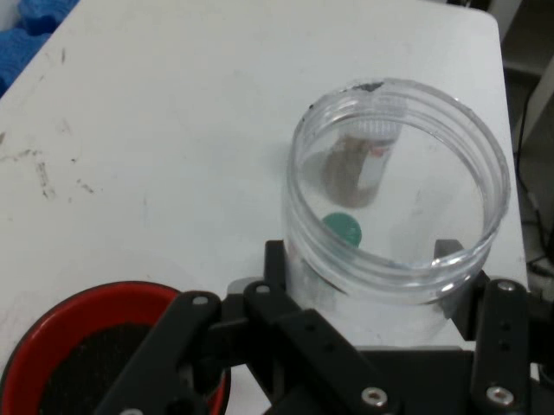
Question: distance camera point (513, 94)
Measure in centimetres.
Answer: Approximately 131.2 cm.

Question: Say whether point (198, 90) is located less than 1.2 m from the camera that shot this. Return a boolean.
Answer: True

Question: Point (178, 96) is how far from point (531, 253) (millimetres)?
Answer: Approximately 891 mm.

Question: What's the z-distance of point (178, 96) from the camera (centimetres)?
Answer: Approximately 63.3 cm.

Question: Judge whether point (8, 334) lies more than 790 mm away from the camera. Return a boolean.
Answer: False

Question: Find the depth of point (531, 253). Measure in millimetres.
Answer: Approximately 1163 mm.

